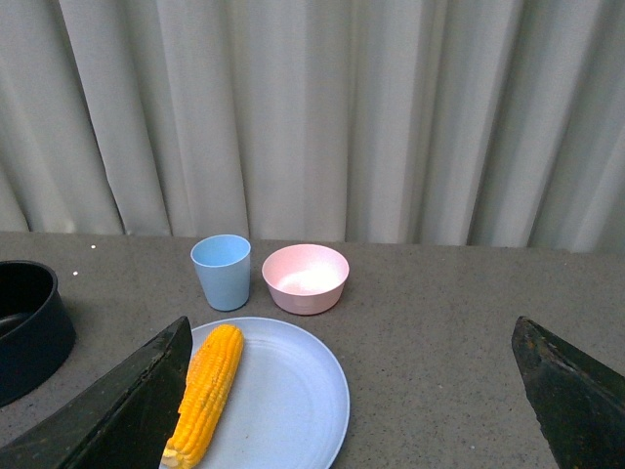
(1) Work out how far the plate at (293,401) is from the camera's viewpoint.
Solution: 400 millimeters.
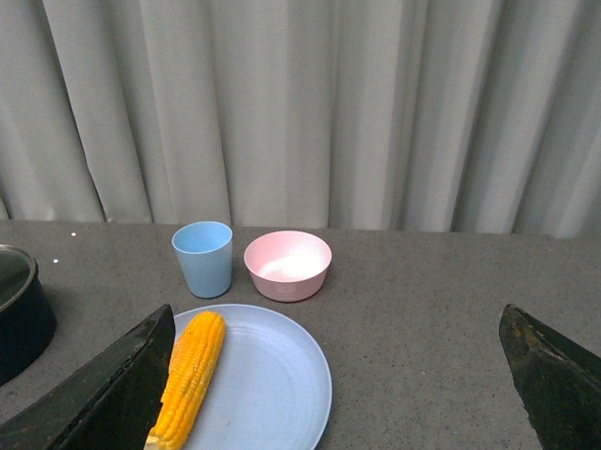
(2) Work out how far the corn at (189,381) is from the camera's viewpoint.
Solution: 363 millimeters.
